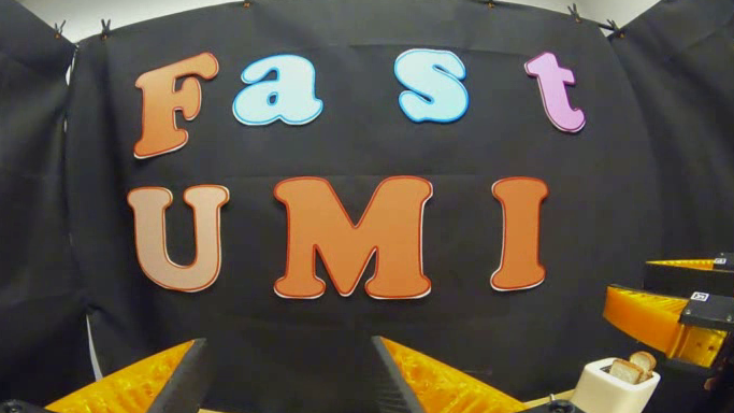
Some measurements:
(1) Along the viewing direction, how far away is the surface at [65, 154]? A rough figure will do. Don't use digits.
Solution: Eighty-two centimetres.
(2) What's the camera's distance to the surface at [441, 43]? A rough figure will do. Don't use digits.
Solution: Eighty-eight centimetres.
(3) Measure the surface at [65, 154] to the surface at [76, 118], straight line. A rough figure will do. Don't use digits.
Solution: Sixteen centimetres.
